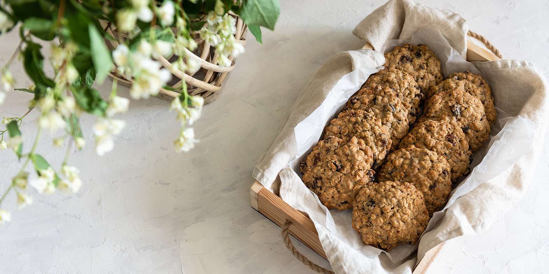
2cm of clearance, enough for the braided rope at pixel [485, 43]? Yes.
